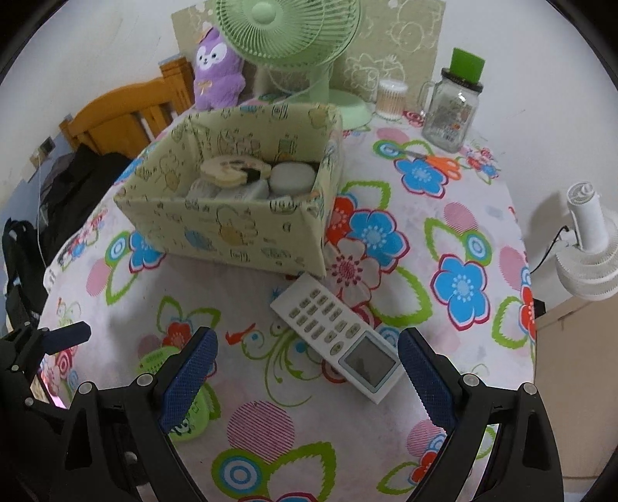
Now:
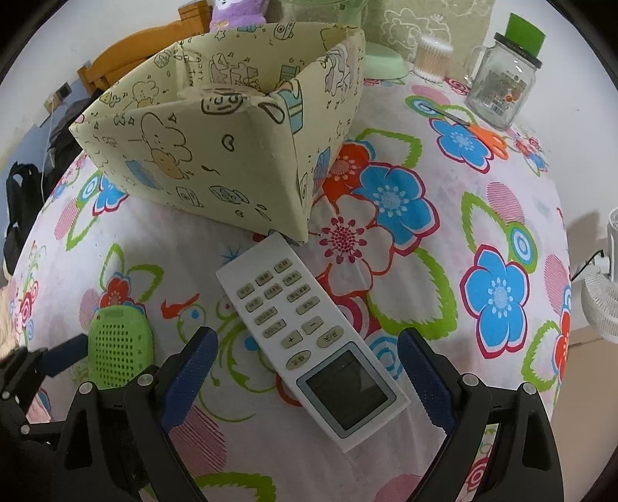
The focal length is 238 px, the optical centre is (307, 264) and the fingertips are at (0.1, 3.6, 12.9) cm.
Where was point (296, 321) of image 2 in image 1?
[330, 325]
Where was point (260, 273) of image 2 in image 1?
[301, 300]
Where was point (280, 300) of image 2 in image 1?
[318, 314]
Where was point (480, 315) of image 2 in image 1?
[449, 303]
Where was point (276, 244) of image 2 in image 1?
[307, 280]
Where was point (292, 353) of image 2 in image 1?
[332, 345]
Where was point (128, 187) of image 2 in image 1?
[172, 248]
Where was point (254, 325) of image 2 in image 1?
[304, 333]
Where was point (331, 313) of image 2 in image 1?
[350, 316]
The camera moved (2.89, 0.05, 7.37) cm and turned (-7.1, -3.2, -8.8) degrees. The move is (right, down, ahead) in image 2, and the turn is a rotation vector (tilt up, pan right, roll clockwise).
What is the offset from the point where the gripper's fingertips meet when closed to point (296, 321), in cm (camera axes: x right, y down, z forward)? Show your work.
In image 1: (330, 325)
Lens distortion: small
Corrected for the turn = (330, 325) rotated by (7.1, 3.2, 8.8) degrees = (336, 298)
Parallax in x = 336 - 296 = 40 px
Pixels from centre = 336 - 307 = 29 px
Depth = (focal length * move right - pixels from centre * move ahead) / parallax = (238 * 2.89 - 29 * 7.37) / 40 = (687.82 - 213.73) / 40 = 474.09 / 40 = 11.9 cm
Right of the camera = (x - centre x) * depth / focal length = (296 - 307) * 11.9 / 238 = -0.6 cm
Down from the camera = (y - centre y) * depth / focal length = (321 - 264) * 11.9 / 238 = 2.9 cm
Offset = (right, down, depth) - fingertips = (-0.6, 2.9, 11.9) - (0.1, 3.6, 12.9) = (-0.7, -0.7, -1.0) cm
Between the fingers? maybe
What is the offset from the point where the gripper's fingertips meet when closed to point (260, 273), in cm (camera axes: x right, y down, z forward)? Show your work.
In image 1: (301, 300)
Lens distortion: small
Corrected for the turn = (301, 300) rotated by (7.1, 3.2, 8.8) degrees = (311, 270)
Parallax in x = 311 - 260 = 51 px
Pixels from centre = 311 - 307 = 4 px
Depth = (focal length * move right - pixels from centre * move ahead) / parallax = (238 * 2.89 - 4 * 7.37) / 51 = (687.82 - 29.48) / 51 = 658.34 / 51 = 12.9 cm
Right of the camera = (x - centre x) * depth / focal length = (260 - 307) * 12.9 / 238 = -2.5 cm
Down from the camera = (y - centre y) * depth / focal length = (273 - 264) * 12.9 / 238 = 0.5 cm
Offset = (right, down, depth) - fingertips = (-2.5, 0.5, 12.9) - (0.1, 3.6, 12.9) = (-2.6, -3.1, 0.0) cm
Between the fingers? no
